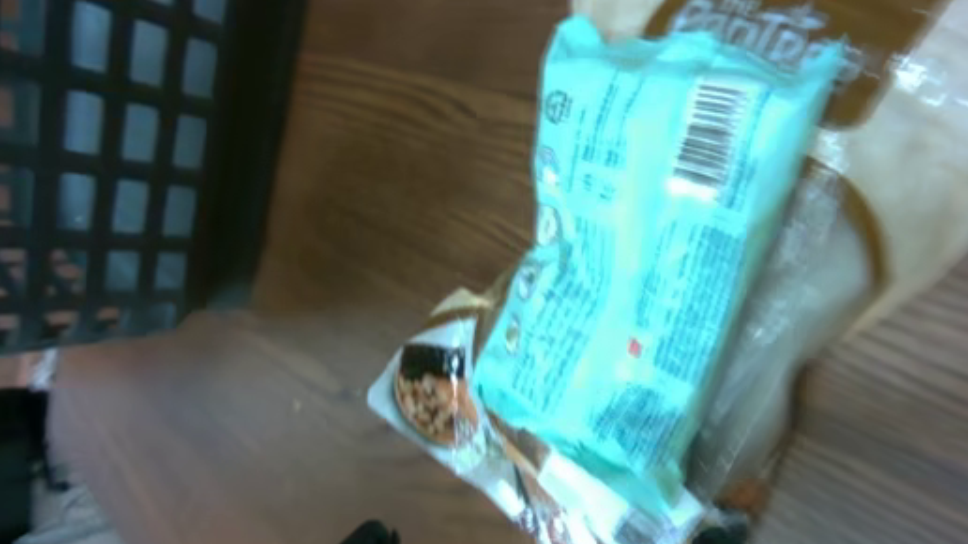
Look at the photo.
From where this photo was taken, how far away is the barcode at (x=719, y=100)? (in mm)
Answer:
About 148mm from the camera.
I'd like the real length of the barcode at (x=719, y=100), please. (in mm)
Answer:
My estimate is 24mm.
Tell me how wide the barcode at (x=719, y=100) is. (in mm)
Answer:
Roughly 12mm.
